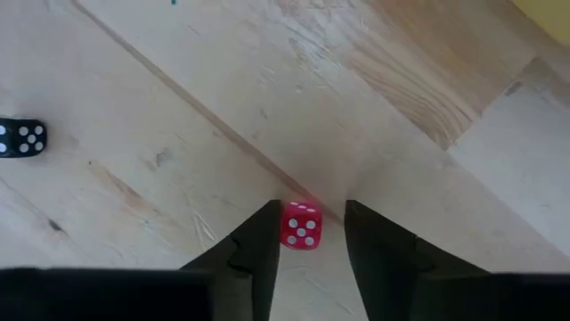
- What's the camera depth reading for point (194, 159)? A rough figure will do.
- Its depth is about 0.11 metres.
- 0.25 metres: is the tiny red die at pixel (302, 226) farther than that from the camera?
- Nope
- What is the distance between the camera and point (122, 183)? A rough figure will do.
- Close to 0.11 metres.
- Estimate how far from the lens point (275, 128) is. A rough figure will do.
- Its depth is about 0.11 metres.
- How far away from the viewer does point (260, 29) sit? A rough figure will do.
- Somewhere near 0.10 metres.
